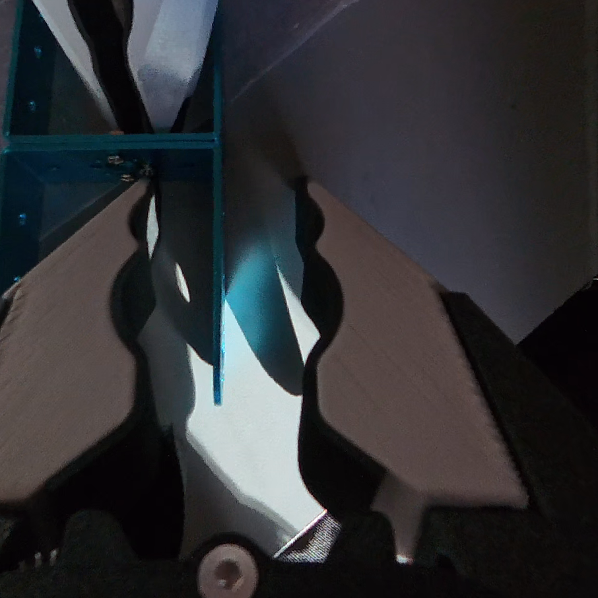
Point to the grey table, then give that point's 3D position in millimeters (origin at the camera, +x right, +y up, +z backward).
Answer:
(426, 113), at (37, 58, -161)

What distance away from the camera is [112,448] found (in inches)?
2.69

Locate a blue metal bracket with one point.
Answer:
[110,158]

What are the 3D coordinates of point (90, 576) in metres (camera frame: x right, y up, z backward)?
(-0.021, -0.026, -0.053)

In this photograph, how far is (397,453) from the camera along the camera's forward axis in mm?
72

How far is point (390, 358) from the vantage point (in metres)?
0.09

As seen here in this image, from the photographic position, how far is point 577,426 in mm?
79

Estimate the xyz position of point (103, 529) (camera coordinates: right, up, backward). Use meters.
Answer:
(-0.022, -0.025, -0.060)

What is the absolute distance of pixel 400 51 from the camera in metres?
0.16

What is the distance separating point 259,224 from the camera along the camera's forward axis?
0.501 ft

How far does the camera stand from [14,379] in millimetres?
74

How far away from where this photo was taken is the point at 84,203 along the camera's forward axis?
14.7 cm
